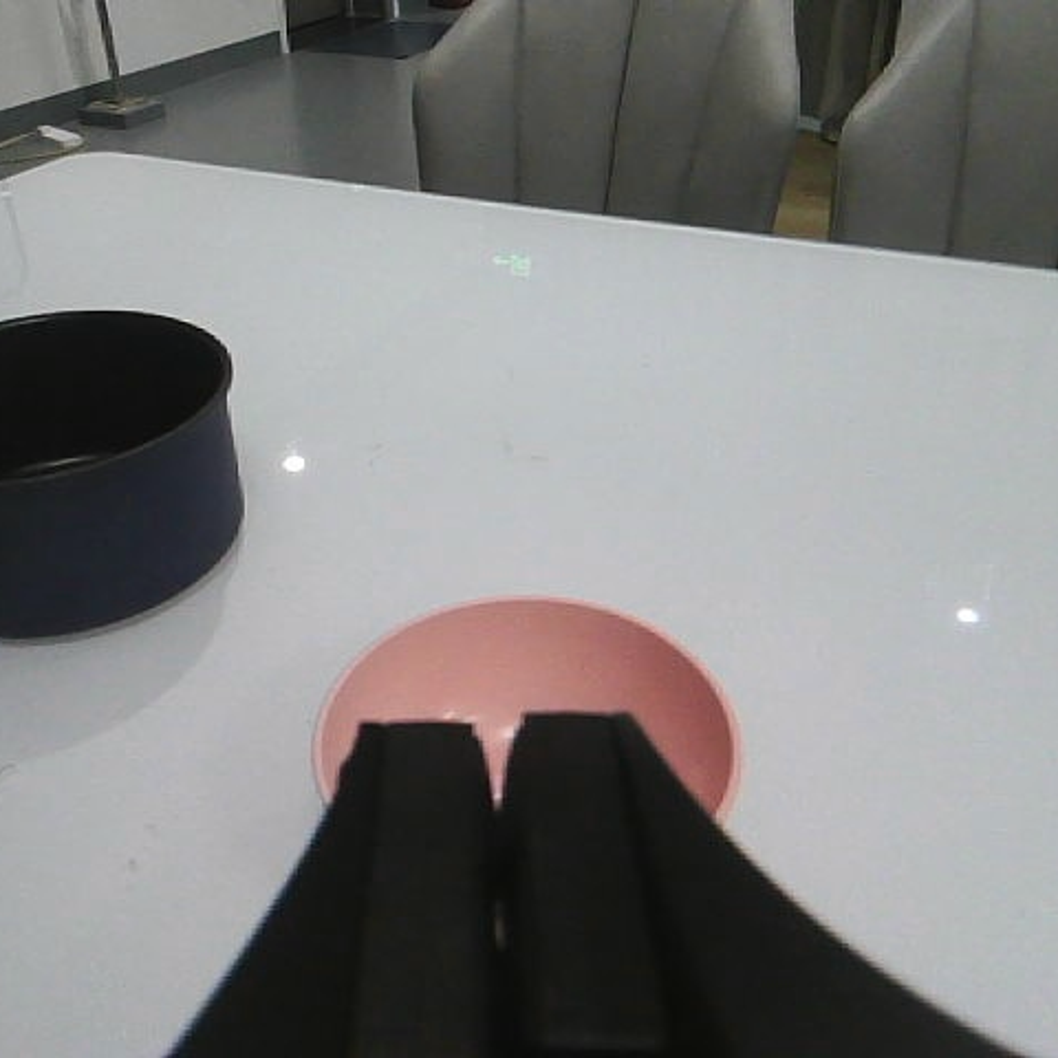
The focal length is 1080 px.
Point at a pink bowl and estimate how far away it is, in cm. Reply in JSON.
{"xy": [486, 662], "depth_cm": 40.2}
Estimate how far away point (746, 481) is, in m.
0.574
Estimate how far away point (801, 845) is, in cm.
37.6
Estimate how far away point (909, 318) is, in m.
0.743
